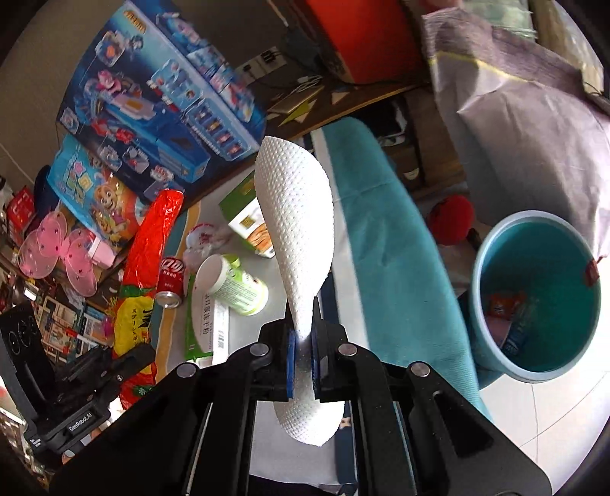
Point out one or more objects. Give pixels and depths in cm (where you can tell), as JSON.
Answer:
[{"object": "teal bin", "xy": [553, 343]}, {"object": "green box", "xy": [248, 218], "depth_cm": 28.2}, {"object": "white dimpled paper towel", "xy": [301, 214], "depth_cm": 9.9}, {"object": "red wrapper", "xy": [149, 260], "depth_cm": 14.0}, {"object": "grey bag", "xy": [515, 115]}, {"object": "red can", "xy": [170, 281], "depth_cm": 39.6}]

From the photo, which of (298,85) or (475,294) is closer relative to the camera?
(475,294)

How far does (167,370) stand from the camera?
0.33m

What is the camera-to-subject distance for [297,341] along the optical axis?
0.09m

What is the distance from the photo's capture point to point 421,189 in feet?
2.10

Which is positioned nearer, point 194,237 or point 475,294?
point 475,294

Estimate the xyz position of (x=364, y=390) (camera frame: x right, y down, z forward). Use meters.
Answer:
(0.018, 0.042, 0.057)

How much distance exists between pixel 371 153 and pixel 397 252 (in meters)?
0.19

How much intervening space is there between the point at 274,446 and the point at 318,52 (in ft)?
3.28

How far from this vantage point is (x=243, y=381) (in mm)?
61

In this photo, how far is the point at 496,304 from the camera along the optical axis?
35.1cm

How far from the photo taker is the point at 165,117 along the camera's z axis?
40.4 cm

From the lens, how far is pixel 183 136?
45.5cm

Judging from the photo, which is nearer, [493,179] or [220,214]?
[493,179]

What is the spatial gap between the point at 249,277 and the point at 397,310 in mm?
182

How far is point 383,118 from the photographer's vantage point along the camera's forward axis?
517mm

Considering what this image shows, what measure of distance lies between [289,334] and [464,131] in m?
0.50

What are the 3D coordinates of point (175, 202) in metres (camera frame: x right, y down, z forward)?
(-0.092, -0.032, 0.152)
